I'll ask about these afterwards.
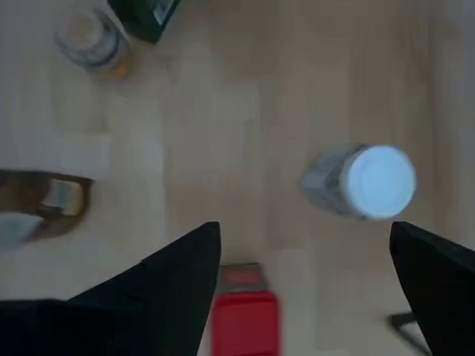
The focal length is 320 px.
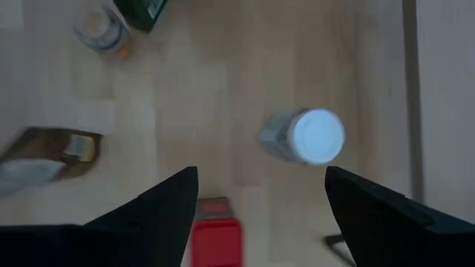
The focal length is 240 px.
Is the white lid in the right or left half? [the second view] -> Right
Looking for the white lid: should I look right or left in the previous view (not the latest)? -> Right
